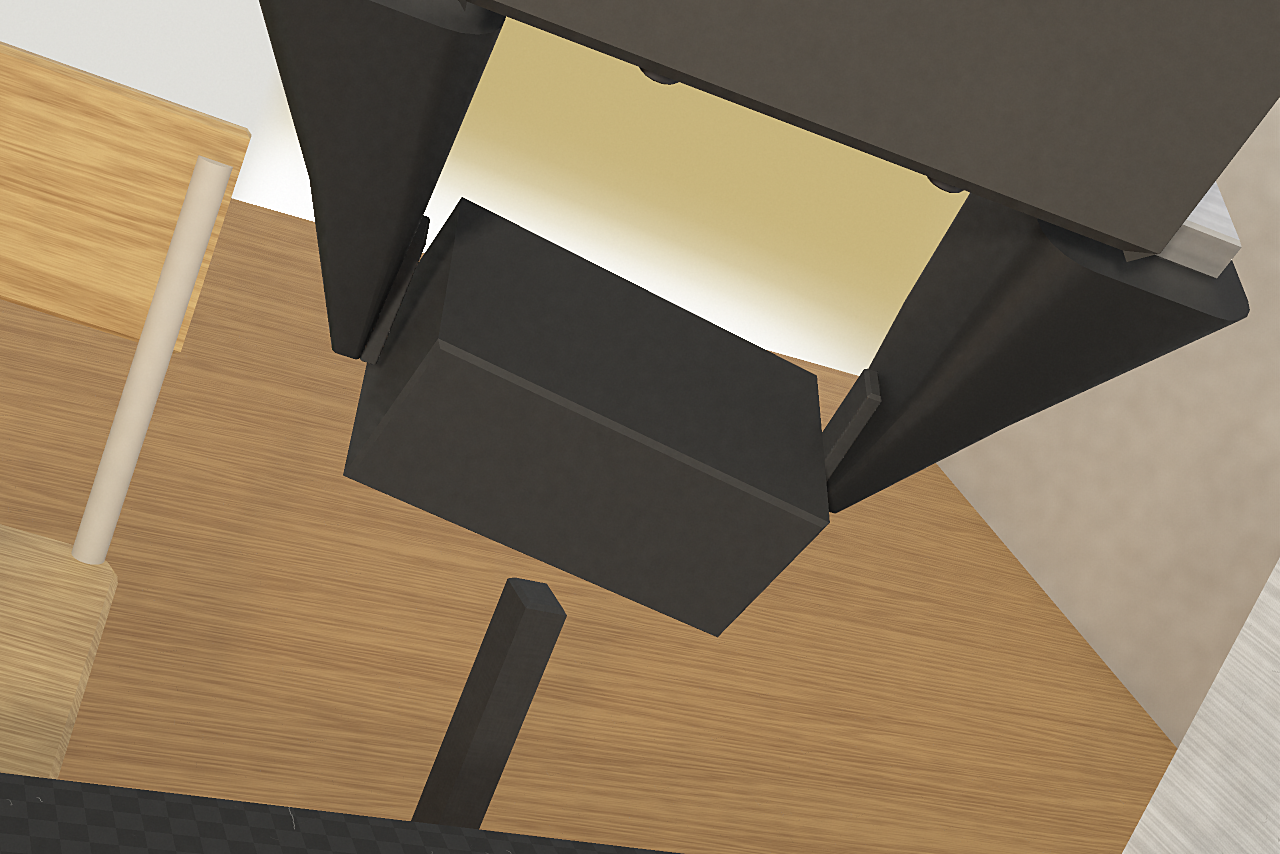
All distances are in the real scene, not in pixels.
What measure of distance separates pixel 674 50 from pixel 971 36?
0.097ft

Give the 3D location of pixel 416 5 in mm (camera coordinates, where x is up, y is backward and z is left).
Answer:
(44, -183, 23)

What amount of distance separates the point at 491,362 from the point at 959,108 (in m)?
0.066

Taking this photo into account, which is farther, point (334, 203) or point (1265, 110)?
point (334, 203)

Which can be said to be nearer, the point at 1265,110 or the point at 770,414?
the point at 1265,110

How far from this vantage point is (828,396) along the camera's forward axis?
5286mm

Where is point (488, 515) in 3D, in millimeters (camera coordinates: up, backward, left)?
(-12, -230, 20)

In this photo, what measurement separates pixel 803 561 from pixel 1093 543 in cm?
78.8

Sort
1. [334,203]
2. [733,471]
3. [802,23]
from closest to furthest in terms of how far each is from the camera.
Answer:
[802,23] → [334,203] → [733,471]

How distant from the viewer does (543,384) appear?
0.216 m

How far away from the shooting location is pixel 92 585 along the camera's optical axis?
144.1 cm

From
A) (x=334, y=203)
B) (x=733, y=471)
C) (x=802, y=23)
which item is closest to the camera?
(x=802, y=23)

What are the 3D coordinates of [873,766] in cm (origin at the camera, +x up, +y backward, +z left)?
(-55.7, -287.5, -38.3)

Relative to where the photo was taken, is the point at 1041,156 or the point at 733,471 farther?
the point at 733,471

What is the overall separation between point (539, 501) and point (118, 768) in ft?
6.407

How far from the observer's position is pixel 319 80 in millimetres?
189

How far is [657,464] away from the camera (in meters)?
0.223

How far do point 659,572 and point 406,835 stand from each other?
0.633 m

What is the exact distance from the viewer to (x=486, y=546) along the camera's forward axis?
3.122 m

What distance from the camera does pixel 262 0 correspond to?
0.184m

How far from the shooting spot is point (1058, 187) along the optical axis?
186mm

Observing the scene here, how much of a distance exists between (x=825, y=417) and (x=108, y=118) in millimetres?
3781

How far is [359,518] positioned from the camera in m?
3.019
